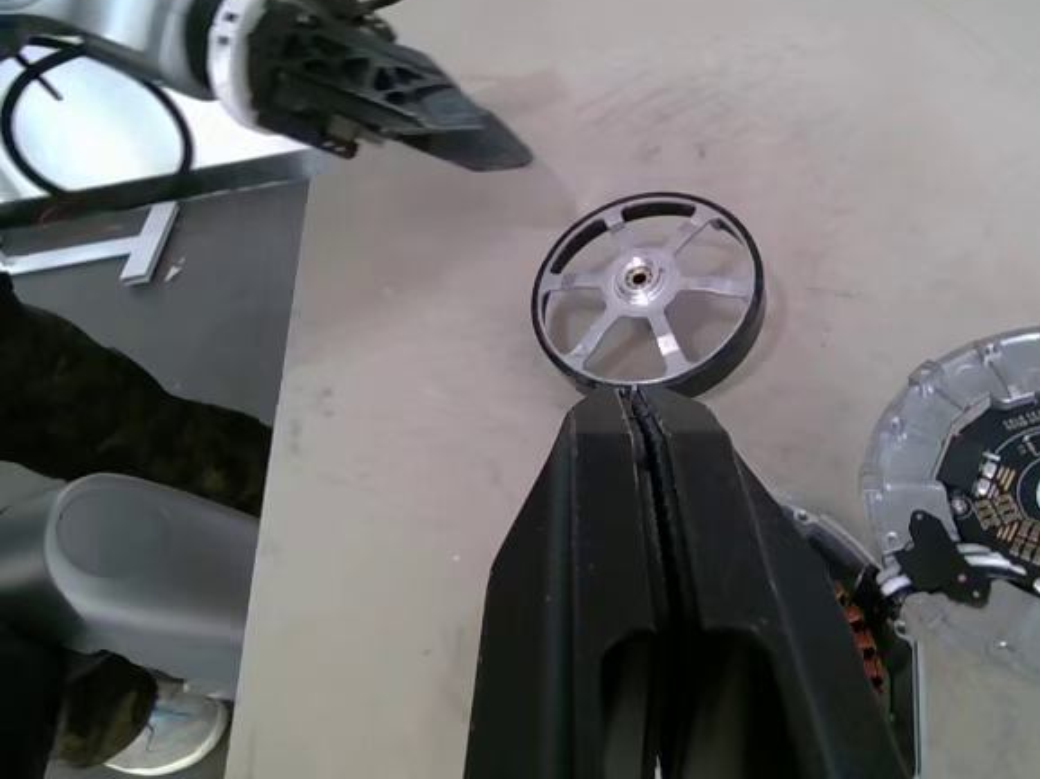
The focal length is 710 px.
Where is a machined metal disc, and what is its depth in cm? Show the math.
Location: (654, 279)
Edge pixels: (535, 284), (763, 299)
Apparent span = √((763 - 535)² + (299 - 284)²) = 228 px
Real span ≈ 8.2 cm
Depth = focal length · real span / apparent span = 710 · 8.2 / 228 = 25.5 cm
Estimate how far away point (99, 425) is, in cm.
81.4
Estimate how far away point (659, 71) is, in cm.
39.0
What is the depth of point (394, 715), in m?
0.186
